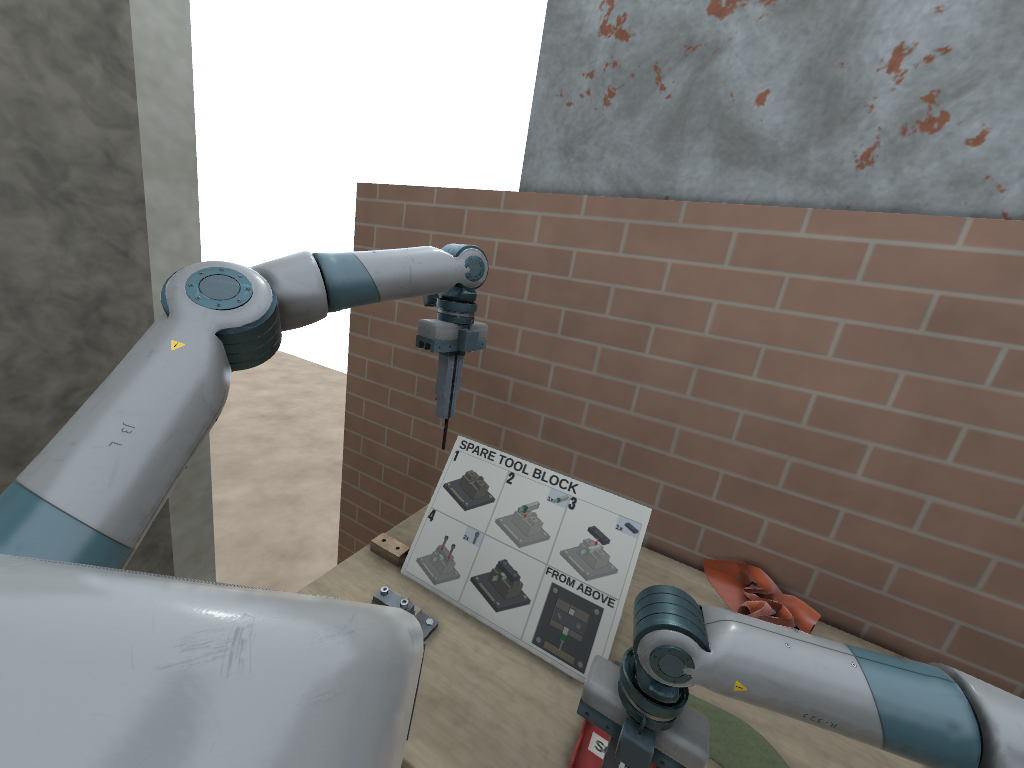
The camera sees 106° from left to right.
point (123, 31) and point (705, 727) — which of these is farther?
point (123, 31)

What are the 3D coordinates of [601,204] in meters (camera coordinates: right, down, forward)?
(0.216, -0.433, 0.926)

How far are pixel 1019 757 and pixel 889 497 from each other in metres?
0.607

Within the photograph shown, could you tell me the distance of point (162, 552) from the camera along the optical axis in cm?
103.2

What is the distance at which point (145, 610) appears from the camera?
0.068 meters

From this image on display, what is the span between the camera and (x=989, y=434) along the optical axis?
27.12 inches

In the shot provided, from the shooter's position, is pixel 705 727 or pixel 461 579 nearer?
pixel 705 727

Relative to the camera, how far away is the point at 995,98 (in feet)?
2.112

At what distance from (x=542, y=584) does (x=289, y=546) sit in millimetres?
1797

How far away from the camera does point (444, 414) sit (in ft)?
2.283

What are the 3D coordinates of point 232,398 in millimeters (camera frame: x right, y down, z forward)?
(-2632, 137, 3611)

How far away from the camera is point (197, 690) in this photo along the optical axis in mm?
65

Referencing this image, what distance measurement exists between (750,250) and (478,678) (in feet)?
3.123

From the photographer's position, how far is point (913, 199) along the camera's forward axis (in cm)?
70.6

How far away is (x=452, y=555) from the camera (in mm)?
764

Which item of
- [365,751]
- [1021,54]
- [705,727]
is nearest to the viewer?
[365,751]

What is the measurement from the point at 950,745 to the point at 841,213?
31.39 inches

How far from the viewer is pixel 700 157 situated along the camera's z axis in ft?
2.772

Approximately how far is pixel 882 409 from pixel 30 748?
1.055 metres

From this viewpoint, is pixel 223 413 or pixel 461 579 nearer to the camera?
pixel 461 579

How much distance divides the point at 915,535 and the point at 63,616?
1.145 m

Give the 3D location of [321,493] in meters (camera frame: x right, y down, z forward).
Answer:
(-1.204, 0.692, 2.424)

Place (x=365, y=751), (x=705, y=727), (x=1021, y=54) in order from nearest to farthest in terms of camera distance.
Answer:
(x=365, y=751) < (x=705, y=727) < (x=1021, y=54)
